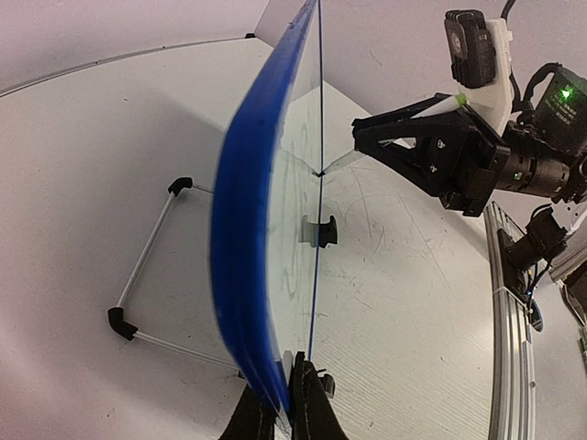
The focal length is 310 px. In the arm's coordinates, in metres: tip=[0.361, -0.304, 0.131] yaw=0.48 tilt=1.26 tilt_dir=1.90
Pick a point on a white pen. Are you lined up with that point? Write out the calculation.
White pen: at (429, 110)
Going straight down, the gripper lands at: (205, 413)
Offset right in the picture ≈ 0.093 m
Offset up in the picture ≈ 0.174 m
Picture right, in the arm's axes = (cos(yaw), sin(yaw)) = (cos(0.48), sin(0.48)) = (0.887, 0.462)
Picture up, in the arm's axes = (-sin(yaw), cos(yaw)) = (-0.462, 0.887)
Move = offset right × picture right + offset up × picture up = 0.093 × (0.887, 0.462) + 0.174 × (-0.462, 0.887) = (0.002, 0.197) m
Target = tip + move = (0.361, -0.304) + (0.002, 0.197) = (0.363, -0.107) m
Distance to move = √(0.002² + 0.197²) = 0.197 m
Lined up (within 0.02 m)? 0.197 ≥ 0.02, so no
